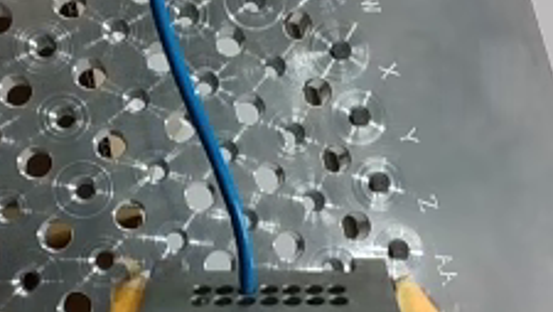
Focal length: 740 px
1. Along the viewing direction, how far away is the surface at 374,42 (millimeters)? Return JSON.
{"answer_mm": 218}
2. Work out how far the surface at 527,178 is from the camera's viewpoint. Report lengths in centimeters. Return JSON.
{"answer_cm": 22.0}
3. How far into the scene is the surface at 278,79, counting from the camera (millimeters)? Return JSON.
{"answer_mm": 212}
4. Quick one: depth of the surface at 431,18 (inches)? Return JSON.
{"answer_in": 8.8}
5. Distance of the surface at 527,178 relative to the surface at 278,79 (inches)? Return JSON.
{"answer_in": 3.1}
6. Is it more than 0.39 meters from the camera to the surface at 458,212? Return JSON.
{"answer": false}
